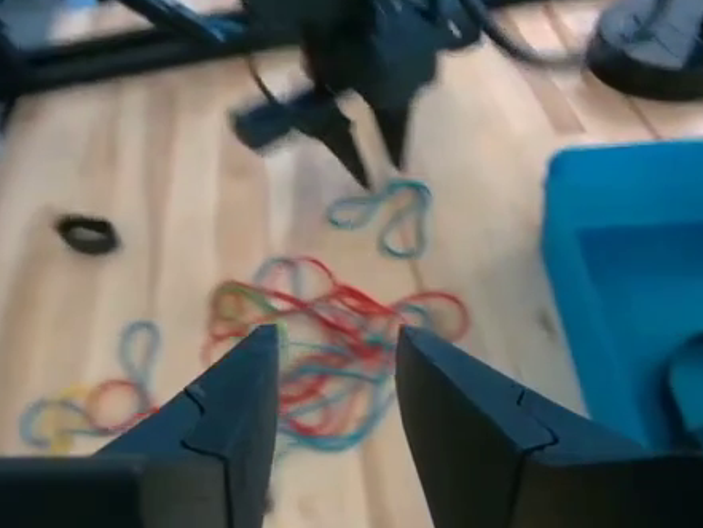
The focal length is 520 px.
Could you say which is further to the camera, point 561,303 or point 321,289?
point 321,289

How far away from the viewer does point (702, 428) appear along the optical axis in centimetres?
28.9

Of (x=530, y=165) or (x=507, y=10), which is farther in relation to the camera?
(x=507, y=10)

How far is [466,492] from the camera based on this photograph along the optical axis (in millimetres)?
77

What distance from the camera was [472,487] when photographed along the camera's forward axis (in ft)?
0.246

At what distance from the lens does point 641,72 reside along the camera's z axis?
1.479 ft

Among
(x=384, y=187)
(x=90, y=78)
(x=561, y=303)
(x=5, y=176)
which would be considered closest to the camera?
(x=561, y=303)

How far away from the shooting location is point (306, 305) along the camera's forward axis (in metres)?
0.355

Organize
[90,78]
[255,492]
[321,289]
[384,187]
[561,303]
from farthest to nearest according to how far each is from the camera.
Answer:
[90,78] > [384,187] > [321,289] > [561,303] > [255,492]

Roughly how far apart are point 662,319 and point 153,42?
542 millimetres

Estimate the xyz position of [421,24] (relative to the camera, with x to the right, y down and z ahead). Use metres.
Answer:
(0.038, -0.133, 0.294)

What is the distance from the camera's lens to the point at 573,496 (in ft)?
0.179

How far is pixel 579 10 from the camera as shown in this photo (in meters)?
0.551

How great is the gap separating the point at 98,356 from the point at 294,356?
0.452 feet

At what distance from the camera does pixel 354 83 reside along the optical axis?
329 mm

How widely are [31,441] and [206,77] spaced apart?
1.280 ft

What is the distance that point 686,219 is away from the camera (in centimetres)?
37.7

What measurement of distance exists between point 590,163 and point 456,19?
0.126 metres

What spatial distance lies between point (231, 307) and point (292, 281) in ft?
0.152

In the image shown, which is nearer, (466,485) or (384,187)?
(466,485)

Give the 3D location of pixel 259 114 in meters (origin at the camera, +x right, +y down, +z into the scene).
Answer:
(-0.059, -0.095, 0.324)

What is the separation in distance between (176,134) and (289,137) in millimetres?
199

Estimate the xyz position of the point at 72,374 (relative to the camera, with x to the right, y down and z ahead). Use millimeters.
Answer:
(-190, 75, 335)
